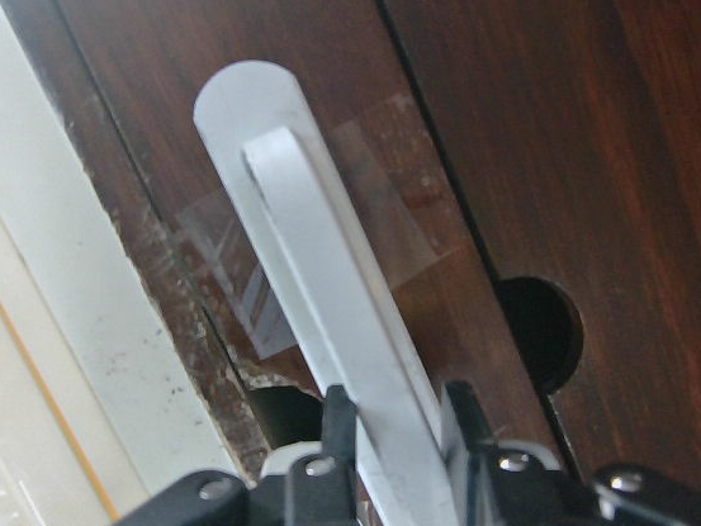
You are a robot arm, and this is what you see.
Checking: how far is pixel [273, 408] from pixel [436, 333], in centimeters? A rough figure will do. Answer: Estimated: 5cm.
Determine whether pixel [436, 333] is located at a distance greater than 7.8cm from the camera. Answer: Yes
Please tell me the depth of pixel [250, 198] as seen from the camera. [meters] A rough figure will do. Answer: The depth is 0.16m.
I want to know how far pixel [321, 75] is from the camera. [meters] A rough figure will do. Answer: It's roughly 0.17m from the lens.
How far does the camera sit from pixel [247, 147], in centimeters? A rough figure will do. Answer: Estimated at 14cm.
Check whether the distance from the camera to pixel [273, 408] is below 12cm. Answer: No
